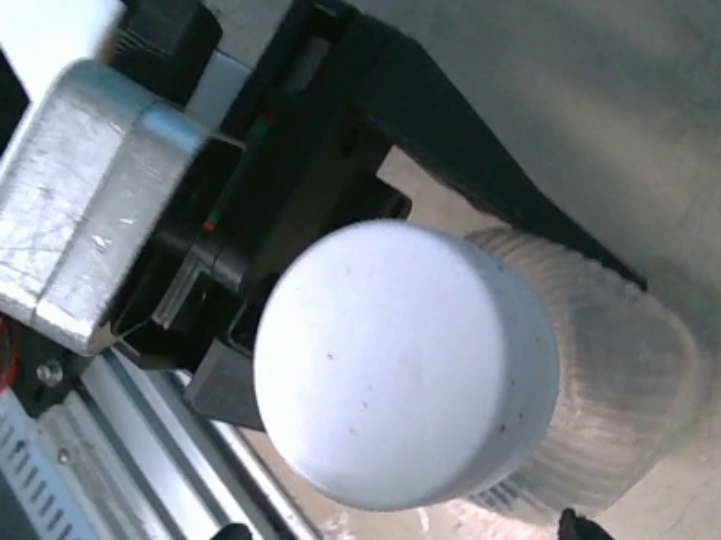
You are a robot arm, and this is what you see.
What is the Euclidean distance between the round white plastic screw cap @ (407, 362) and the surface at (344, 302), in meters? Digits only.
0.013

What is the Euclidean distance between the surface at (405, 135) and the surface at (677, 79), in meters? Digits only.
0.166

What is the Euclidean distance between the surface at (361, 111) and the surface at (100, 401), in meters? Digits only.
0.314

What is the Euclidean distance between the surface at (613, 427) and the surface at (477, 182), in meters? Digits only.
0.061

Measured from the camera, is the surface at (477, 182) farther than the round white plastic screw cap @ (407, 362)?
Yes.

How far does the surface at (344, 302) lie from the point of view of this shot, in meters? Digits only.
0.100

